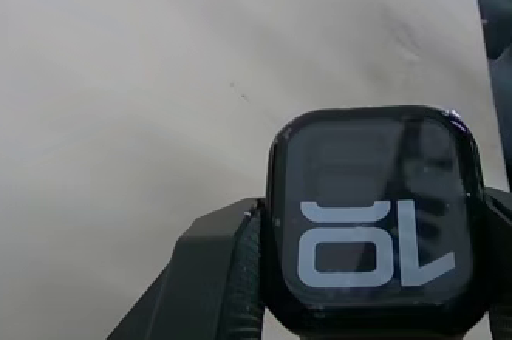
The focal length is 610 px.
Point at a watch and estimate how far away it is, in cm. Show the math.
Position in the image: (372, 255)
Edges: (276, 316), (481, 316)
Size in pixels = 481 − 276 = 205 px
Real size ≈ 2.8 cm
Distance from the camera = focal length × real size / size in pixels = 610 × 2.8 / 205 = 8.3 cm
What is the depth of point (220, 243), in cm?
7.8
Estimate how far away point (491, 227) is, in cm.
8.8
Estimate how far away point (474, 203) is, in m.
0.091
